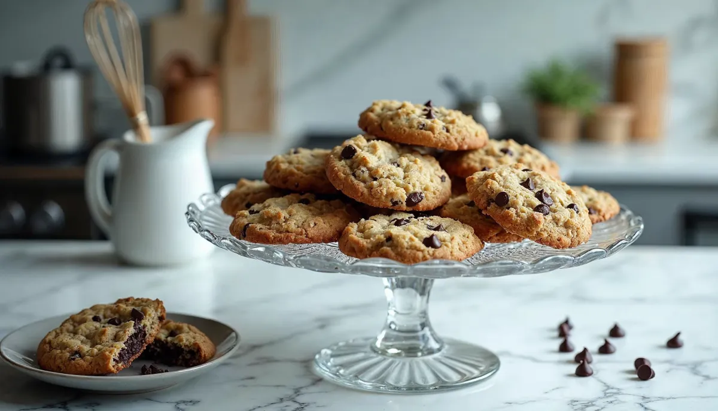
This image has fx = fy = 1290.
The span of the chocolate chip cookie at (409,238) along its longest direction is 9.1 centimetres.
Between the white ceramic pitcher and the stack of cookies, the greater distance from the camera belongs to the white ceramic pitcher.
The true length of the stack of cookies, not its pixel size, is 26.9 centimetres.
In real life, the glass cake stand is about 30.2 centimetres long.
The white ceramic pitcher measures 12.1 centimetres across.
